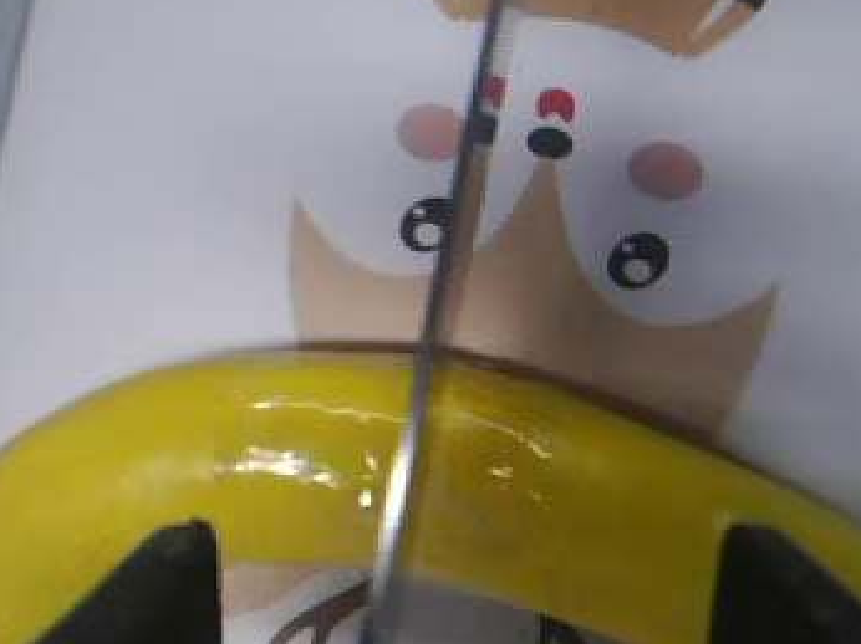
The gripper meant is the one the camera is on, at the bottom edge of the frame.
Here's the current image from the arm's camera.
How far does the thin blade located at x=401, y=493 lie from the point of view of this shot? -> ~7.3 in
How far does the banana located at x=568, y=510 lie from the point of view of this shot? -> ~7.3 in
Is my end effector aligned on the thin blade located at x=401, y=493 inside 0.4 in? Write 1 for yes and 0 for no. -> 0
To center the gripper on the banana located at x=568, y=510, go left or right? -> right
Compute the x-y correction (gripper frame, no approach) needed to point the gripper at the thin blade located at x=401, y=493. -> 0.3 in to the left, then 0.8 in down
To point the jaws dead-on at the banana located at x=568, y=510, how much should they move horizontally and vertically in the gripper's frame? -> 0.7 in to the right, then 0.9 in down
